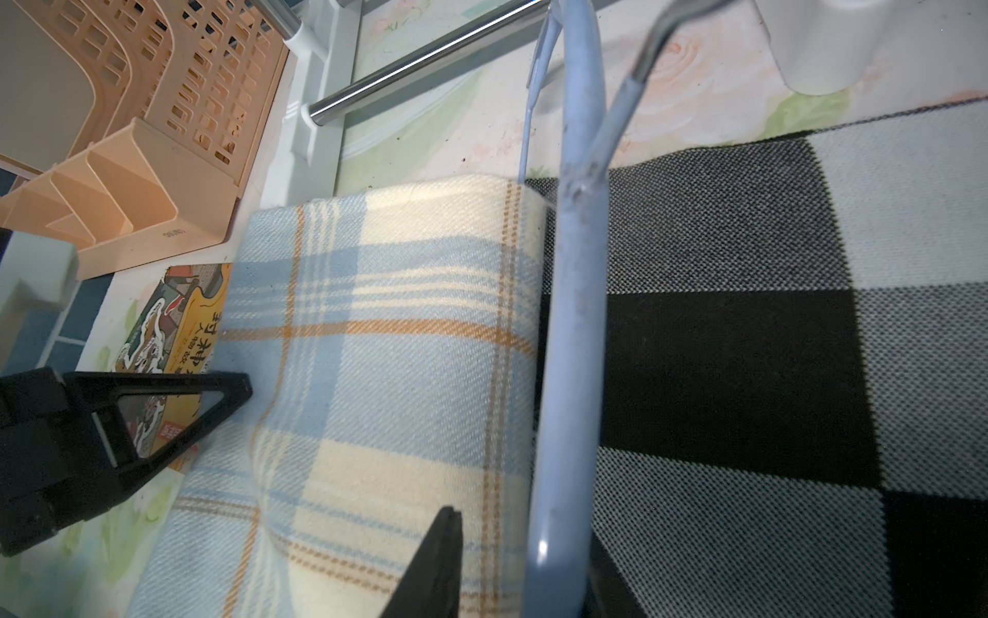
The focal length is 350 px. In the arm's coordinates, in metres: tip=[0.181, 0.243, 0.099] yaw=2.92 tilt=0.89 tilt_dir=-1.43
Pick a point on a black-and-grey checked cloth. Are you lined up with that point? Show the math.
Black-and-grey checked cloth: pixel (748, 348)
Going straight down, the gripper lands at: (572, 492)
Gap right in the image: about 0.085 m
Gap up in the image: about 0.059 m
Image right, in the arm's axes = (cos(yaw), sin(yaw)) = (cos(2.92), sin(2.92)) = (-0.976, 0.220)
Image up, in the arm's axes = (-sin(yaw), cos(yaw)) = (-0.220, -0.976)
Move = gap right * image right + gap up * image up = 0.085 * (-0.976, 0.220) + 0.059 * (-0.220, -0.976) = (-0.096, -0.039) m
Target = tip + move = (0.181, 0.243) + (-0.096, -0.039) = (0.085, 0.204) m
Length of the move = sqrt((-0.096)^2 + (-0.039)^2) = 0.104 m
Lined up (within 0.02 m)? 0.104 >= 0.02, so no
